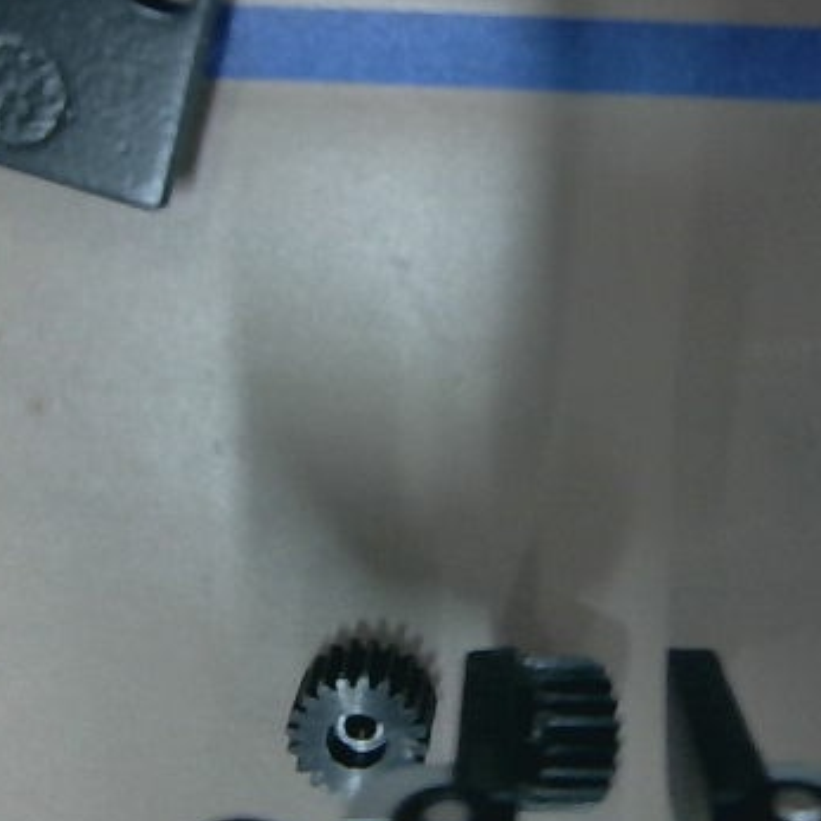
[request] In the real world, how wide is the small dark toothed gear located at (365, 706) in meters?
[reply] 0.020 m
[request] How far is the small dark toothed gear located at (365, 706) from me, looking through this camera in meters?
[reply] 0.165 m
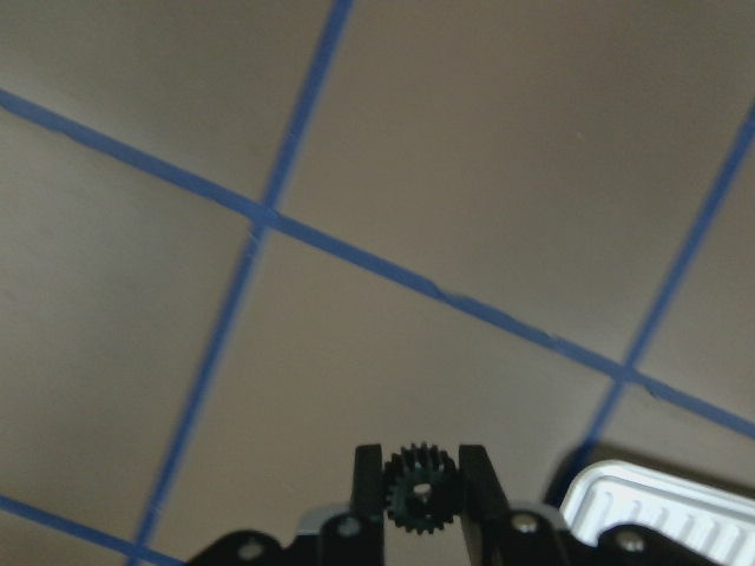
[request] How far is the small dark toothed gear from me, looking through this camera in meters?
[reply] 0.136 m
